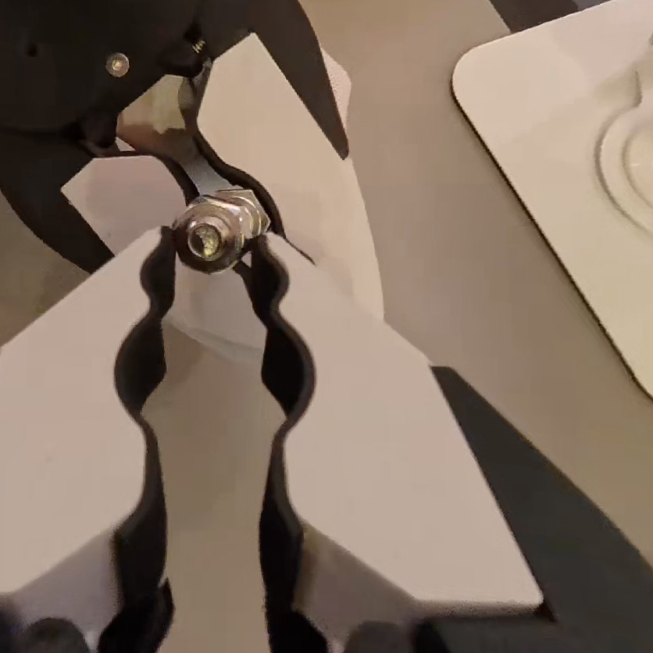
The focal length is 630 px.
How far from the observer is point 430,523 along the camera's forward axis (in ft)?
0.248

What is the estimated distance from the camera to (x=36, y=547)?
6.4 cm

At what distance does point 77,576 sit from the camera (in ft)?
0.208

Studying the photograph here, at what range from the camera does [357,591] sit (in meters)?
0.069

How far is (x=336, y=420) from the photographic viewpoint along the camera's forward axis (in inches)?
3.40
